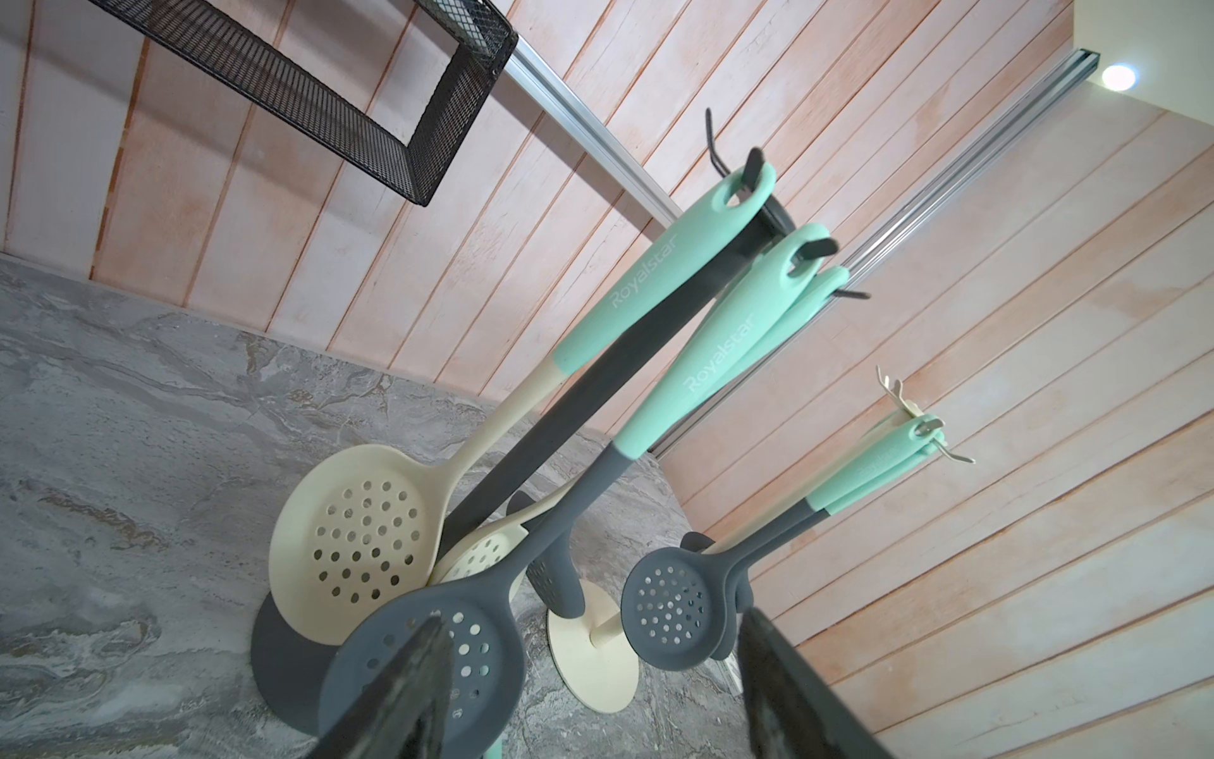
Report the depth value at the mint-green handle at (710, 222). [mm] Depth: 153 mm.
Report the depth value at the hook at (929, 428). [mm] Depth: 317 mm.
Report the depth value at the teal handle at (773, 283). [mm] Depth: 152 mm.
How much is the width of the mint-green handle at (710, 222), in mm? Around 18 mm, I'd say.
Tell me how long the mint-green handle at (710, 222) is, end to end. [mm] It's 114 mm long.
